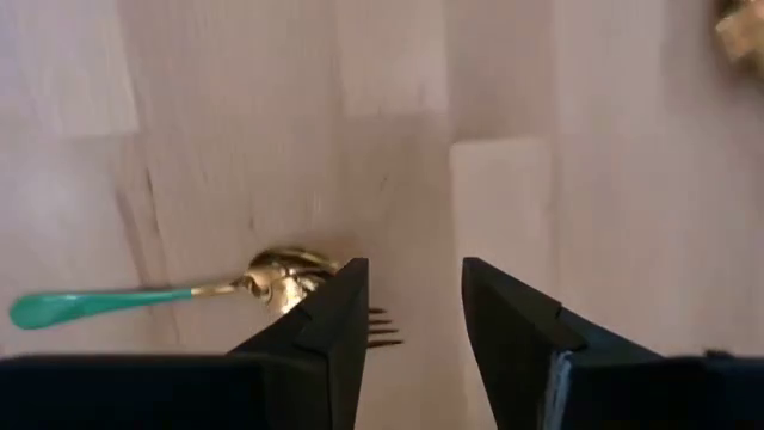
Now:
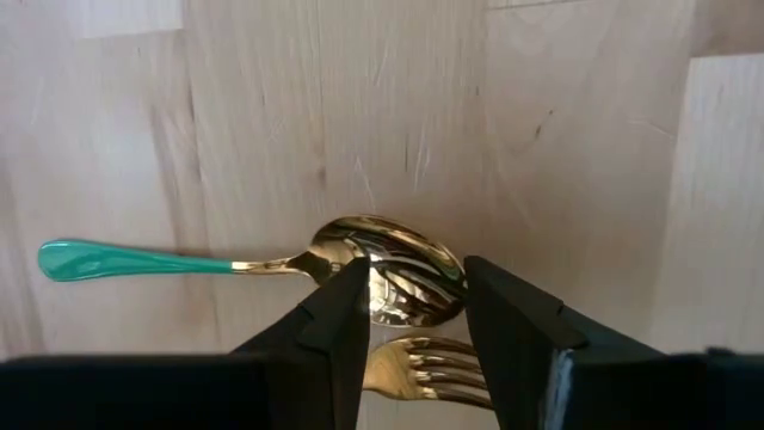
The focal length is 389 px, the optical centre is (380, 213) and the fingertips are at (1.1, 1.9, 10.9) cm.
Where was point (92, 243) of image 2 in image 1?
[63, 293]
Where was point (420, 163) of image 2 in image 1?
[315, 209]
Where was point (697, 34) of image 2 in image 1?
[451, 131]
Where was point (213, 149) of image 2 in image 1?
[170, 212]
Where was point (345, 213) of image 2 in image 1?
[269, 245]
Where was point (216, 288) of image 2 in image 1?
[176, 311]
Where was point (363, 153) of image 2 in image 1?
[277, 206]
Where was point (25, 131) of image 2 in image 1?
out of view
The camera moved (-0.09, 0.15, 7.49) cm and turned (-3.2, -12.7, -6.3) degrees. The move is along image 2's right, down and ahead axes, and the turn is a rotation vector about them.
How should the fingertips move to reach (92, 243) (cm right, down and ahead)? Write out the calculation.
In image 1: (63, 293)
Lens distortion: small
With the camera's turn undone = (63, 293) rotated by (3.2, 12.7, 6.3) degrees = (183, 235)
Shift in x = 183 - 92 = 91 px
Pixels from centre = 183 - 380 = -197 px
Depth = (focal length * move right - pixels from centre * move ahead) / shift = (389 * (-0.09) - (-197) * 7.49) / 91 = (-35.01 - (-1475.53)) / 91 = 1440.52 / 91 = 15.8 cm
Right of the camera ~ -11.9 cm
Down from the camera ~ 1.2 cm
From the fingertips = (right, down, depth) - fingertips = (-11.9, 1.2, 15.8) - (1.1, 1.9, 10.9) = (-13.0, -0.7, 4.9) cm
If I closed now, would that point be between the fingertips? no
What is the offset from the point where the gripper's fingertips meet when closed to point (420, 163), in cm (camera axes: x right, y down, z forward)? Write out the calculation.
In image 1: (315, 209)
Lens distortion: small
With the camera's turn undone = (315, 209) rotated by (3.2, 12.7, 6.3) degrees = (404, 185)
Shift in y = 185 - 163 = 22 px
Pixels from centre = 185 - 213 = -28 px
Depth = (focal length * move down - pixels from centre * move ahead) / shift = (389 * 0.15 - (-28) * 7.49) / 22 = (58.35 - (-209.72)) / 22 = 268.07 / 22 = 12.2 cm
Right of the camera = (x - centre x) * depth / focal length = (420 - 380) * 12.2 / 389 = 1.3 cm
Down from the camera = (y - centre y) * depth / focal length = (163 - 213) * 12.2 / 389 = -1.6 cm
From the fingertips = (right, down, depth) - fingertips = (1.3, -1.6, 12.2) - (1.1, 1.9, 10.9) = (0.2, -3.5, 1.3) cm
If I closed now, would that point be between the fingertips? no
